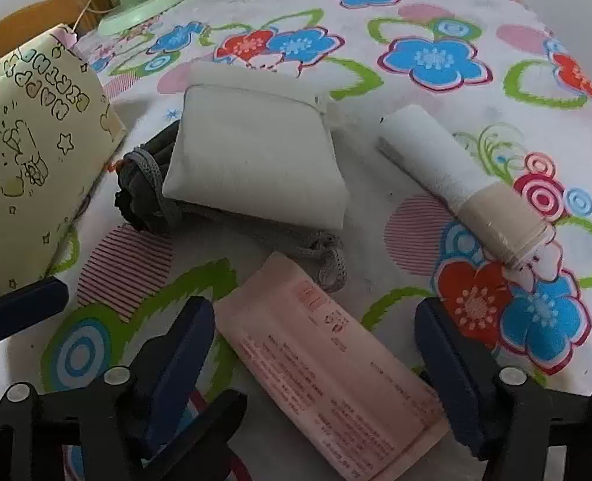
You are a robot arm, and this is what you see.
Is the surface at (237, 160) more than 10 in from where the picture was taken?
no
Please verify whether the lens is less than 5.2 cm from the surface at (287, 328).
no
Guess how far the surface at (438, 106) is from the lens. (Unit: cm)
approximately 18.7 cm
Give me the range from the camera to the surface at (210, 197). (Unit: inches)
approximately 4.7 in
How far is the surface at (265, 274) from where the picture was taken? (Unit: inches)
approximately 5.6 in
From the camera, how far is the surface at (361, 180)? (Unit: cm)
approximately 16.5 cm
